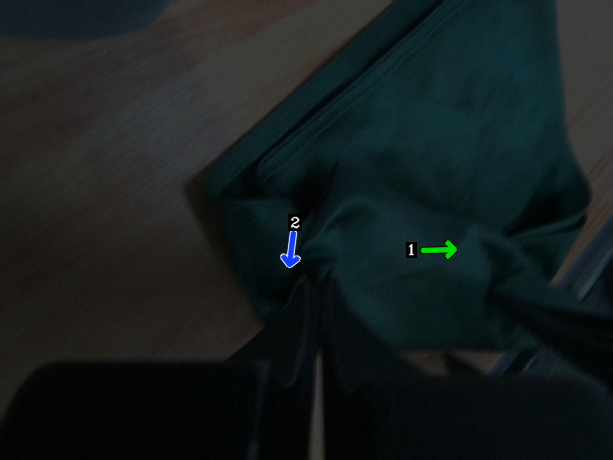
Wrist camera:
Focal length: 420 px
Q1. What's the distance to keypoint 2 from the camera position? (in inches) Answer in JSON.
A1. {"answer_in": 5.5}

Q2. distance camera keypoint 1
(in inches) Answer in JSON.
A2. {"answer_in": 7.4}

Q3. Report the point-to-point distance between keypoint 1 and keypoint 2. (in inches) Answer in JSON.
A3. {"answer_in": 3.4}

